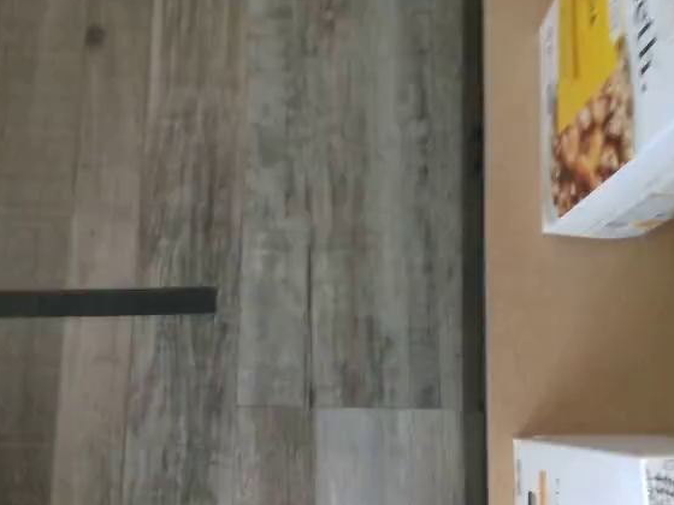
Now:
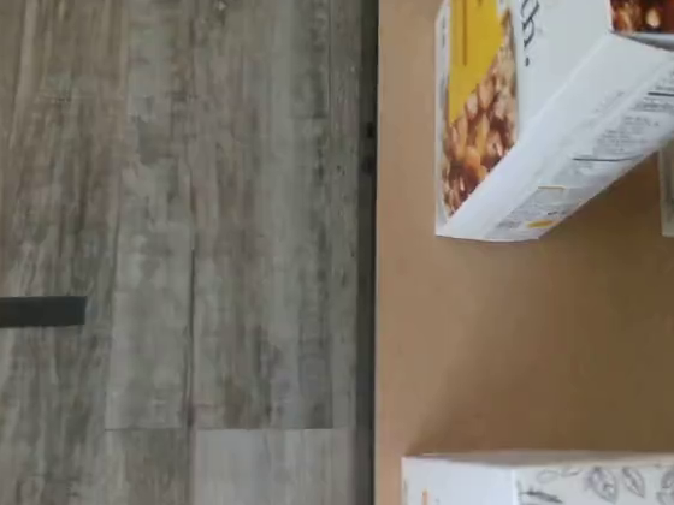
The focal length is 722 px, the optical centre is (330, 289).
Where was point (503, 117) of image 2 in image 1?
[619, 134]
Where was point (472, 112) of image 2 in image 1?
[585, 124]
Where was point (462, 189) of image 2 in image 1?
[574, 193]
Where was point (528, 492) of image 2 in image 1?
[656, 478]
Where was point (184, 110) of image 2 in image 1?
[298, 114]
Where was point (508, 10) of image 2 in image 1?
[623, 36]
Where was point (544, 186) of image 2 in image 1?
[656, 194]
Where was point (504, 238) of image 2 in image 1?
[611, 235]
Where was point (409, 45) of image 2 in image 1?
[516, 50]
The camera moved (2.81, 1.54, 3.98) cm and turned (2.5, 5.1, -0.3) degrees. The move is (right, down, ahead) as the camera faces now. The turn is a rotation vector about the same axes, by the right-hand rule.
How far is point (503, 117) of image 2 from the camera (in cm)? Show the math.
Match in image 1: (619, 134)
Lens distortion: small
Without the rotation = (619, 134) rotated by (-2.5, -5.1, 0.3) degrees = (545, 172)
Parallax in y = 172 − 117 = 55 px
Pixels from centre = 172 − 289 = -117 px
Depth = (focal length × move down − pixels from centre × move ahead) / parallax = (722 × 1.54 − (-117) × 3.98) / 55 = (1111.88 − (-465.66)) / 55 = 1577.54 / 55 = 28.7 cm
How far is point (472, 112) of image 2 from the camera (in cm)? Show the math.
Match in image 1: (585, 124)
Lens distortion: small
Without the rotation = (585, 124) rotated by (-2.5, -5.1, 0.3) degrees = (514, 162)
Parallax in y = 162 − 112 = 50 px
Pixels from centre = 162 − 289 = -127 px
Depth = (focal length × move down − pixels from centre × move ahead) / parallax = (722 × 1.54 − (-127) × 3.98) / 50 = (1111.88 − (-505.46)) / 50 = 1617.34 / 50 = 32.3 cm
